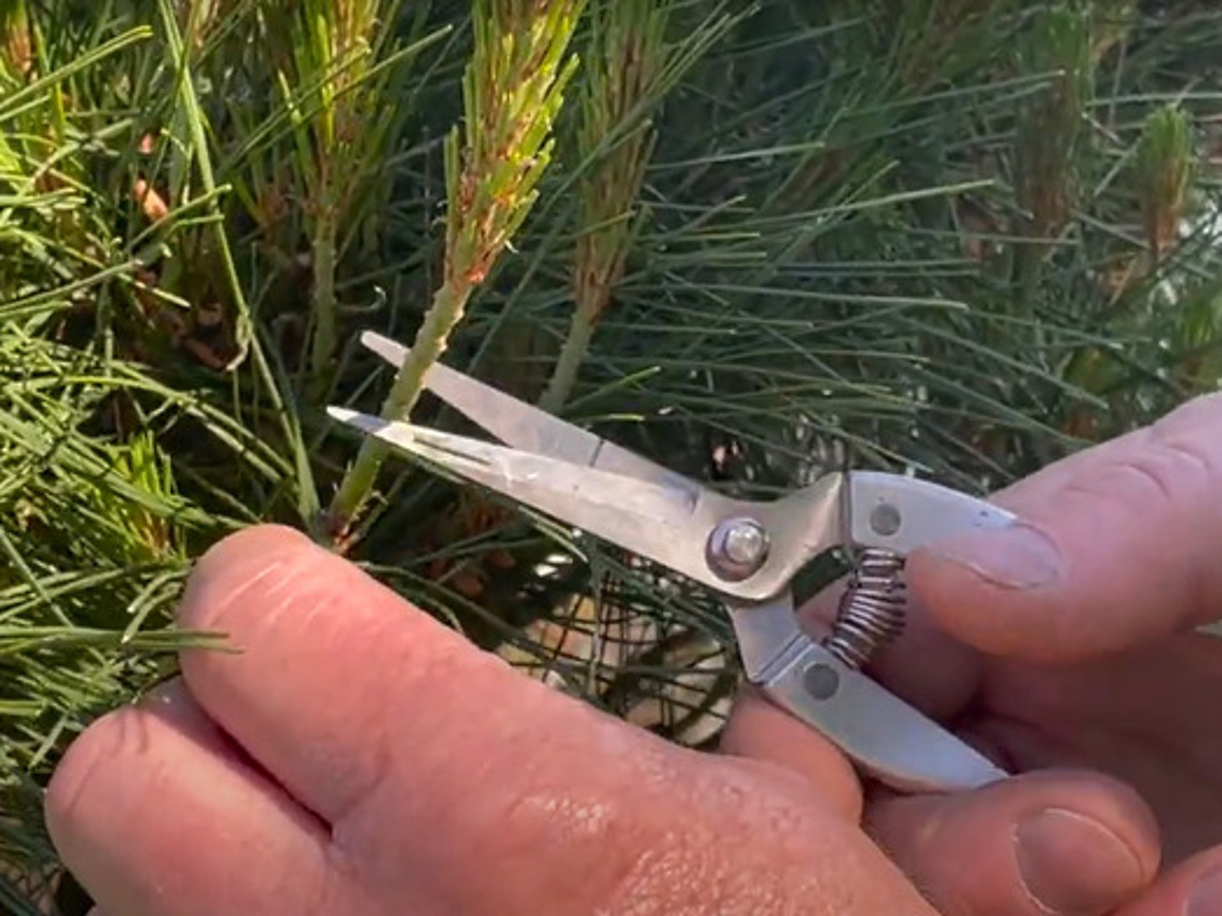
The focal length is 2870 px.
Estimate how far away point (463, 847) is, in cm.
27.1
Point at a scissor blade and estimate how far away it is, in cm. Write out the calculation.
Pixel: (571, 494)
Edge pixels: (328, 410), (702, 536)
Size in pixels = √((702 - 328)² + (536 - 410)²) = 395 px
Real size ≈ 4.2 cm
Depth = focal length × real size / size in pixels = 2870 × 4.2 / 395 = 30.5 cm
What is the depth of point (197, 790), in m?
0.286
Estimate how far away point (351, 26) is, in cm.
28.4
